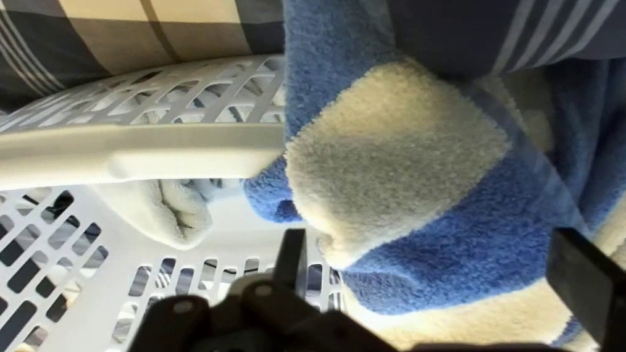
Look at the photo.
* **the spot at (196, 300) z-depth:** 4.4 inches
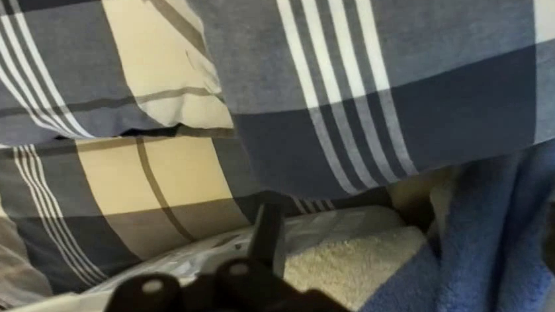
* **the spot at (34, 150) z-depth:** 22.8 inches
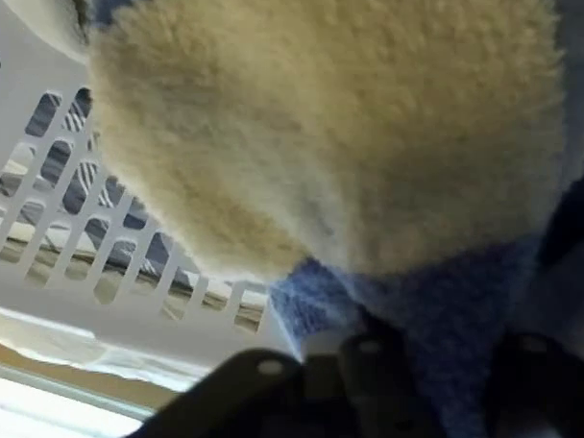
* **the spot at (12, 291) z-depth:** 23.6 inches
